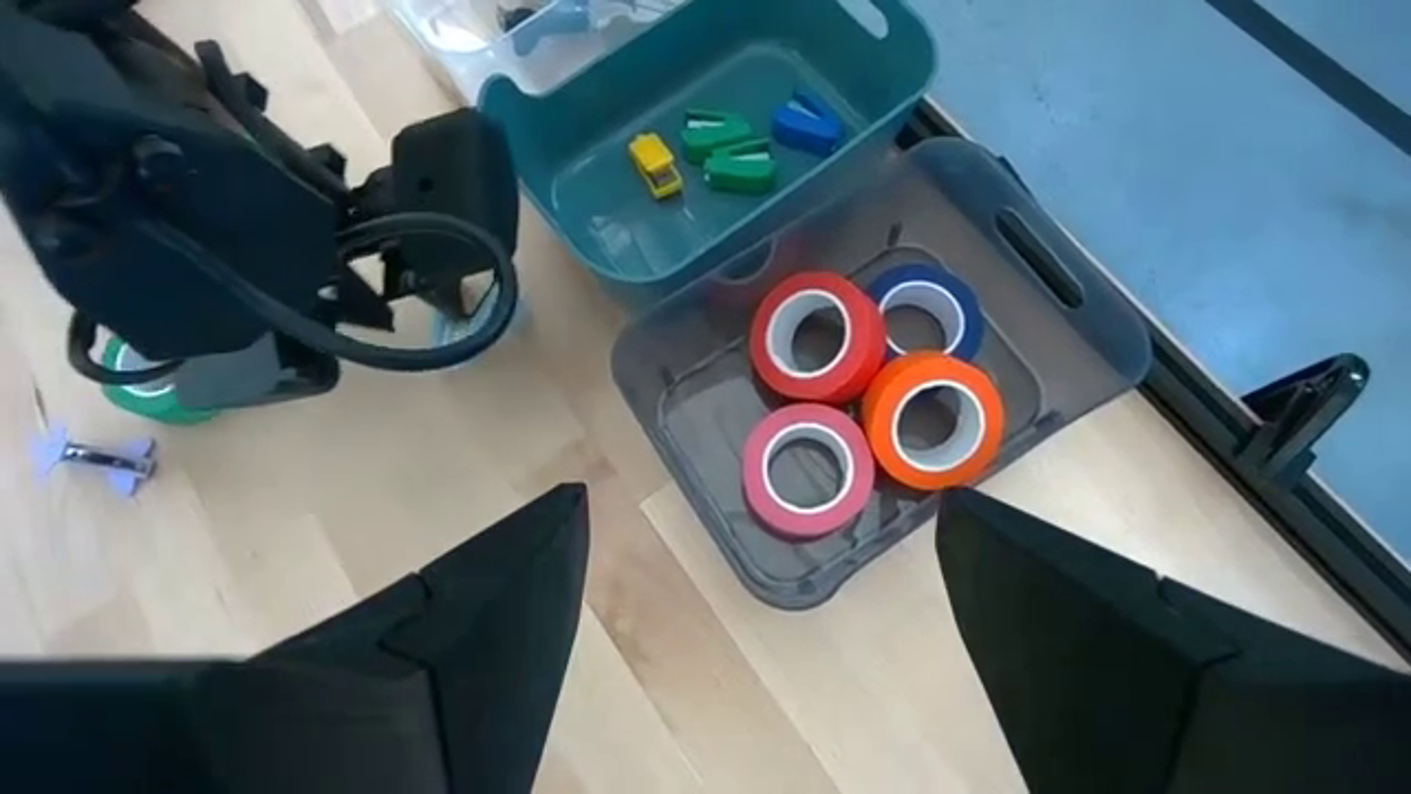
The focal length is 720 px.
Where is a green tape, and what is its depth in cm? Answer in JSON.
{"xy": [148, 404], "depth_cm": 37.1}
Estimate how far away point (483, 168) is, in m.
0.29
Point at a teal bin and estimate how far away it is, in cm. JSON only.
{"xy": [728, 54], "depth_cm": 42.9}
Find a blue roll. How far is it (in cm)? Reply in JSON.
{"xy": [922, 287], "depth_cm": 36.1}
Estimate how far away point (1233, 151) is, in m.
1.30
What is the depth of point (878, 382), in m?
0.34
